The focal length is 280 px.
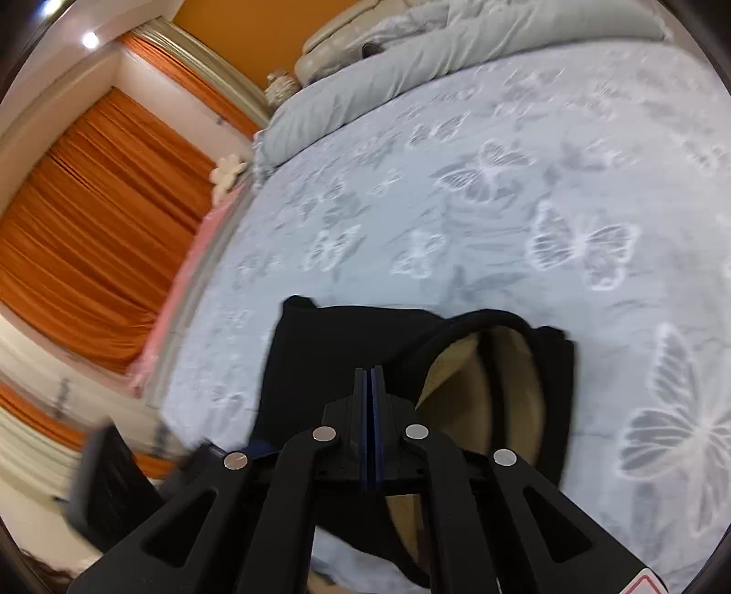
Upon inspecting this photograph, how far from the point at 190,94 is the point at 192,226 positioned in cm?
116.9

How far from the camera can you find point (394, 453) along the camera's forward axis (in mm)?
72

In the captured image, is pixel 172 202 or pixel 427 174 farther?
pixel 172 202

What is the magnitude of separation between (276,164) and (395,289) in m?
1.130

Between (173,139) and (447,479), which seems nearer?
(447,479)

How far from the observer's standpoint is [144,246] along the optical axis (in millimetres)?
1707

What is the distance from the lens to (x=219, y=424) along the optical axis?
42.1cm

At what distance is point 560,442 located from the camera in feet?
0.457

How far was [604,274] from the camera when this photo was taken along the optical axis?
17.2cm

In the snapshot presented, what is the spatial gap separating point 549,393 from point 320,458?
0.157 meters

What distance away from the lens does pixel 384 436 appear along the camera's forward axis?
79 mm

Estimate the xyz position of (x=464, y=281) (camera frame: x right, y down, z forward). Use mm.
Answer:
(94, -26, 264)

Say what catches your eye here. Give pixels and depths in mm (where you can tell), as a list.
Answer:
- rolled grey duvet [411,69]: 629 mm
- pants [329,357]

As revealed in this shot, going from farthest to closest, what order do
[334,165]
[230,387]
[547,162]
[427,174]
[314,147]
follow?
[314,147] → [334,165] → [230,387] → [427,174] → [547,162]

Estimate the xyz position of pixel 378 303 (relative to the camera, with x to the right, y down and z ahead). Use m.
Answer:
(0.012, -0.005, 0.324)

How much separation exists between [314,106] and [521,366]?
1.147 meters

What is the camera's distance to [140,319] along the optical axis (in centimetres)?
167.0

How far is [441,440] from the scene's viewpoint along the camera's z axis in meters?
0.072
